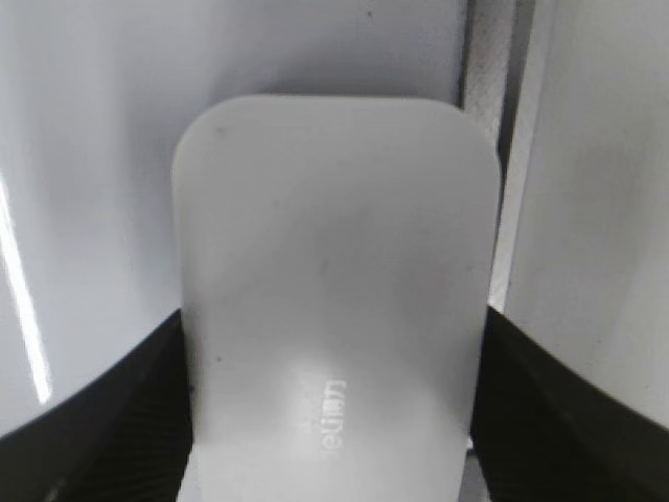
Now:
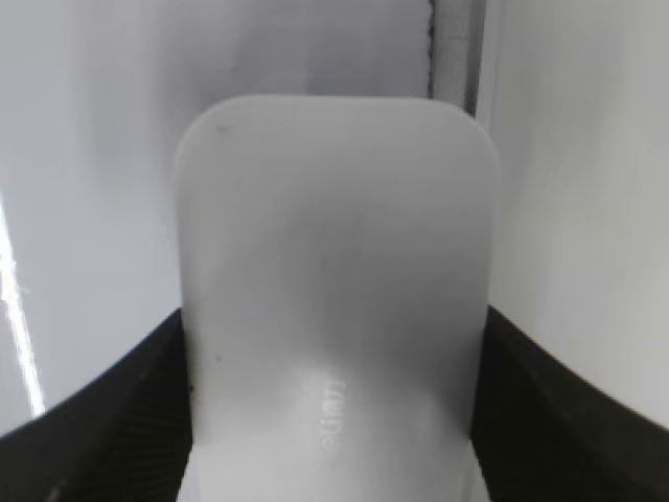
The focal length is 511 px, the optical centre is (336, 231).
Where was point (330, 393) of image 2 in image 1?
moved
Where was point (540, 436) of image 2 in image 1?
on the gripper
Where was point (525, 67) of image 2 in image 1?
out of view
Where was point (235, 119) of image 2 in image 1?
moved
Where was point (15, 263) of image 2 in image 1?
out of view
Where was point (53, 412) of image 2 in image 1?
on the gripper
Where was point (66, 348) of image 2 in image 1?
out of view
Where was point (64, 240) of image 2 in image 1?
out of view
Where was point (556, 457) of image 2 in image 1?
on the gripper
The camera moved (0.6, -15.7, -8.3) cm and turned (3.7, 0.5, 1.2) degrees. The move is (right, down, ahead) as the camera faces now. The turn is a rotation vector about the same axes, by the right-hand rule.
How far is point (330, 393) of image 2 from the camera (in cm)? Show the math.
Match in image 1: it moved, so can't triangulate
Depth: about 10.5 cm
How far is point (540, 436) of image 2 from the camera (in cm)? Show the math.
Match in image 1: it moves with the camera, so can't triangulate
Depth: about 7.7 cm
